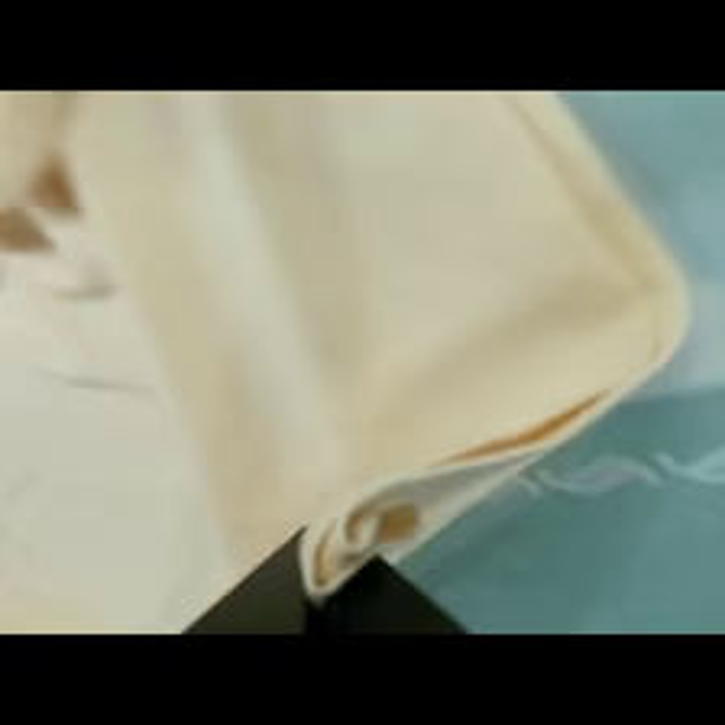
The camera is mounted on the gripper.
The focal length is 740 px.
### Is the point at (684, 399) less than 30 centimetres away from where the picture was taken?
yes

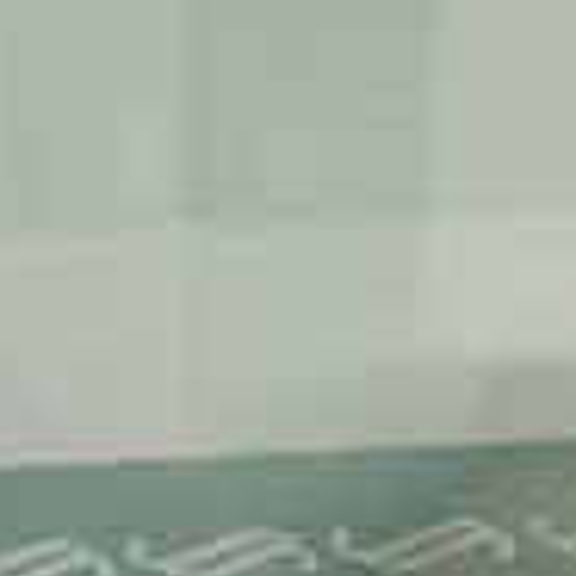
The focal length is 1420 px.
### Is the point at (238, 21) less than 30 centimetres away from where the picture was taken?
yes

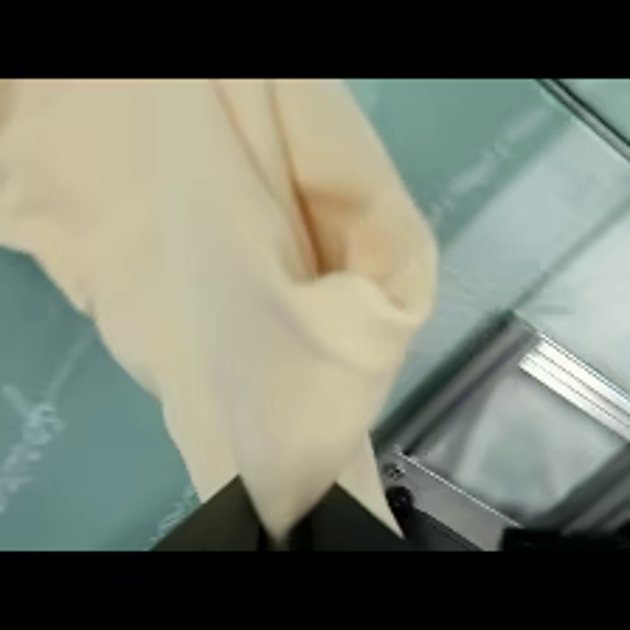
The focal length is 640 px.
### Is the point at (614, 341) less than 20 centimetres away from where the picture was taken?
no

